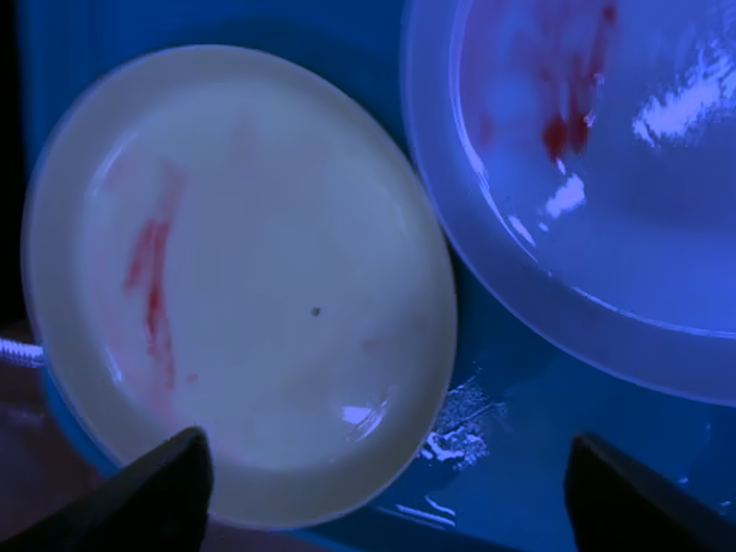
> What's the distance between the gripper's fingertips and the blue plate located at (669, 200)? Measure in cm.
12.1cm.
